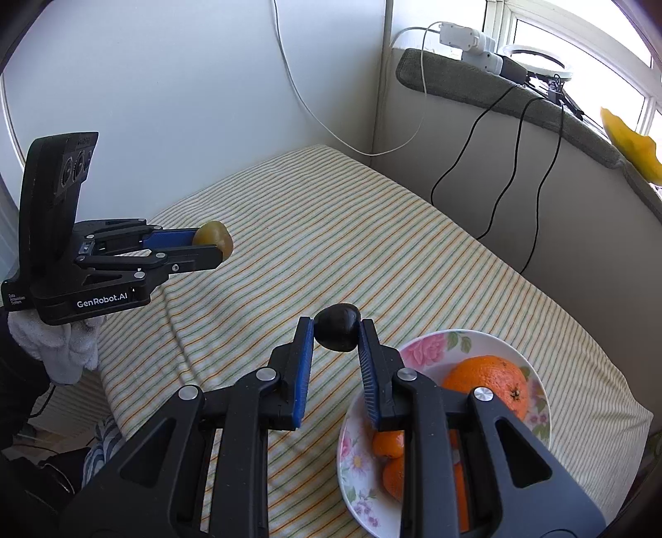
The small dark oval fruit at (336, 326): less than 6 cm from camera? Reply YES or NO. NO
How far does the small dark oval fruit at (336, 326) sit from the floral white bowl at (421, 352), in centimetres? 9.1
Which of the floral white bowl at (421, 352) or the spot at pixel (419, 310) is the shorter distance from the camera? floral white bowl at (421, 352)
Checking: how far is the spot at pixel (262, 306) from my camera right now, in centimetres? 22.5
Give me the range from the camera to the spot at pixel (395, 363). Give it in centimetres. 8.8
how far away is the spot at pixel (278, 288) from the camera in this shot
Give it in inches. 9.4
